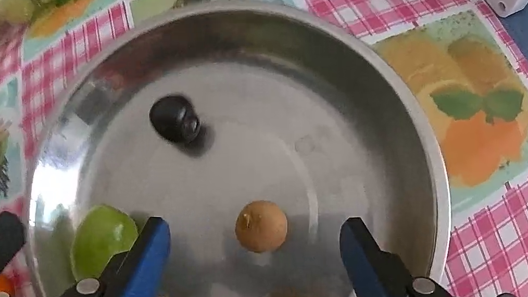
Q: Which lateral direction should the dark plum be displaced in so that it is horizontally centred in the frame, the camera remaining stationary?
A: right
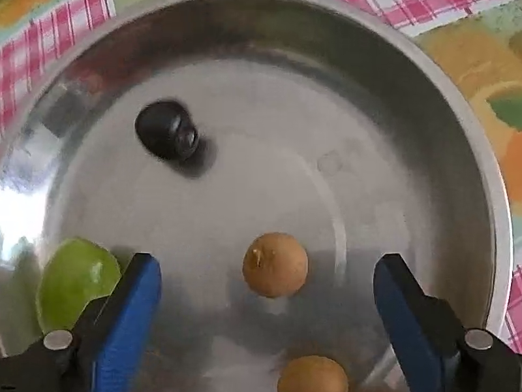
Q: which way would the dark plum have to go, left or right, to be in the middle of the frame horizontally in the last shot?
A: right
